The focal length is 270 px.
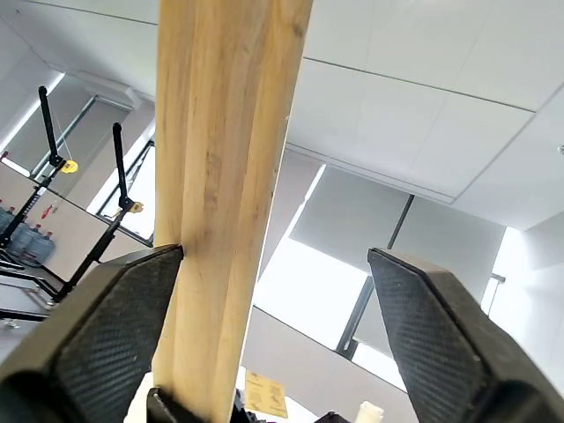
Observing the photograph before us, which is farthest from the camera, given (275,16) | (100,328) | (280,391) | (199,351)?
(280,391)

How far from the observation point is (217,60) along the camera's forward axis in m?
0.085

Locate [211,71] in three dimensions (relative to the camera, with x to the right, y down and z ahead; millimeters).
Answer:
(-23, -51, 87)

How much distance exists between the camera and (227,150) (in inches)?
3.60

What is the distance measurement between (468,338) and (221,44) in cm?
10.2

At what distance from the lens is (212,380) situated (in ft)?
0.419

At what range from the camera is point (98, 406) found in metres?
0.055

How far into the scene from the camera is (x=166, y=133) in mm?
99

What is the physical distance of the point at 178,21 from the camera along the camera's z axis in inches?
3.36

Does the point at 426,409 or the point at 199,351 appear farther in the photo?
the point at 199,351

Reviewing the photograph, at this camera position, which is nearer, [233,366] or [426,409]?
[426,409]

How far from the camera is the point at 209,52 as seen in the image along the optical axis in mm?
85

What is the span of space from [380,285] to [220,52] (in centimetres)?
9.3

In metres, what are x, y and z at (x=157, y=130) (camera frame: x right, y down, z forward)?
(-0.046, -0.037, 0.100)

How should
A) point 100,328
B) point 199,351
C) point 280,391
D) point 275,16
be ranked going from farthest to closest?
point 280,391, point 199,351, point 275,16, point 100,328

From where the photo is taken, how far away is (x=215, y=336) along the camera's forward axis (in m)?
0.116

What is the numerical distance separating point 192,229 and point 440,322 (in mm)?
83

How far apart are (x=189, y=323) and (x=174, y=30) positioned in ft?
0.360

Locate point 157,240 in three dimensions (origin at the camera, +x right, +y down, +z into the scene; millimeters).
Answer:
(-51, 4, 110)

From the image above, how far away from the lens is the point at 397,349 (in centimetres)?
8.1

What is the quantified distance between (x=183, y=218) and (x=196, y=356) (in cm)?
6.8

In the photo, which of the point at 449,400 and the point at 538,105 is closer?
the point at 449,400

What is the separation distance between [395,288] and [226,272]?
6.0cm
